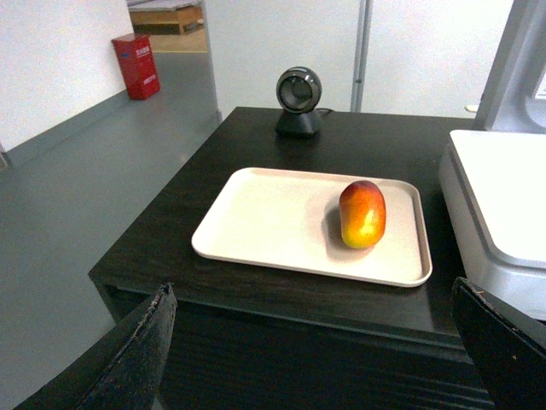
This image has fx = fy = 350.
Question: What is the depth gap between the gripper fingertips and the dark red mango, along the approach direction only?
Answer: 28.8 centimetres

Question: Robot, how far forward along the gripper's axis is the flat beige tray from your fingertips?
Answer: 34.6 centimetres

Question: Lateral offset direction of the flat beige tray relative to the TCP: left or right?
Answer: left

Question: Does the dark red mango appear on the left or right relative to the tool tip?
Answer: right

